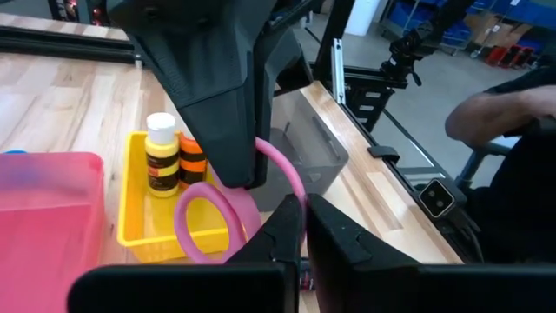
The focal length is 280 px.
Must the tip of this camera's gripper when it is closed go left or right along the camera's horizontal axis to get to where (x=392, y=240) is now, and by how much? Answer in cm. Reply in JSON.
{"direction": "right", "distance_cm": 13.8}

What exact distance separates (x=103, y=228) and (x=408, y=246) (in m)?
0.364

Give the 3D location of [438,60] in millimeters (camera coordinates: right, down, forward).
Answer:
(2299, -1431, 4042)

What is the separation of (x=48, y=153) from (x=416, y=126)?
2581 mm

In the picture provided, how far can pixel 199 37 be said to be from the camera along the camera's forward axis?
113 mm

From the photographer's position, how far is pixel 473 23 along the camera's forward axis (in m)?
3.985

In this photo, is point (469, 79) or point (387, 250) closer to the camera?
point (387, 250)

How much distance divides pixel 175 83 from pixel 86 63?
550 mm

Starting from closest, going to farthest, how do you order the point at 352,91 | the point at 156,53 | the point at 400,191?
the point at 156,53 → the point at 400,191 → the point at 352,91

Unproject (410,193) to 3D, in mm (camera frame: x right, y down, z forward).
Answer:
(209, 55, 449)

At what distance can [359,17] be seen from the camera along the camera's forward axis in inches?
148.73

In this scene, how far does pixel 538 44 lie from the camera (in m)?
3.699

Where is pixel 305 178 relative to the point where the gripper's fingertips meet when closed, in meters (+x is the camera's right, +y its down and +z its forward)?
(0.020, 0.004, 0.222)

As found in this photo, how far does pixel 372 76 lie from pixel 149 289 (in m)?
0.813

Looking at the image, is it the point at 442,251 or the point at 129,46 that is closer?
the point at 442,251

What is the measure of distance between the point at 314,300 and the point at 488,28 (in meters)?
5.004

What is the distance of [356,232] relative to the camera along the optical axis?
0.239 feet

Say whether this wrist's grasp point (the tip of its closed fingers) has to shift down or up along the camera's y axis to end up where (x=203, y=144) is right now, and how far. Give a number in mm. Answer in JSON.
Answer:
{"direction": "up", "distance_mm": 25}

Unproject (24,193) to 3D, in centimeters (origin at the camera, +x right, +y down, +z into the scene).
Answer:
(-25.7, 3.5, 28.1)

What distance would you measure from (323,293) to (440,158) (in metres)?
2.356

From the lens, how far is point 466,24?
4.039 m

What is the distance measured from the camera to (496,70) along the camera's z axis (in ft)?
13.845

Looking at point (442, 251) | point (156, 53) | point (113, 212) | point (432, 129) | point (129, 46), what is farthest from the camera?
point (432, 129)

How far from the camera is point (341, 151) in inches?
14.18

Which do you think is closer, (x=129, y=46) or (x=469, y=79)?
(x=129, y=46)

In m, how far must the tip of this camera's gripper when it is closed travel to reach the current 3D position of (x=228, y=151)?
0.038

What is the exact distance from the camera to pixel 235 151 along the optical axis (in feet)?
0.361
